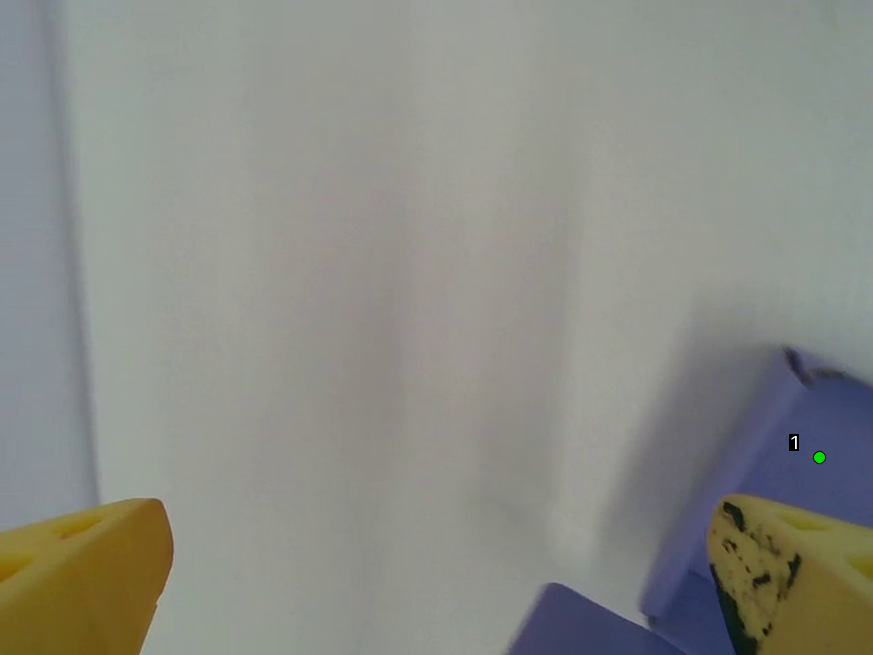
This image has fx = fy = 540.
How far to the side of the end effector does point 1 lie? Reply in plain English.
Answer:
My estimate is 135 mm to the right.
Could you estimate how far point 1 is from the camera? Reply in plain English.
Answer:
Depth: 189 mm.
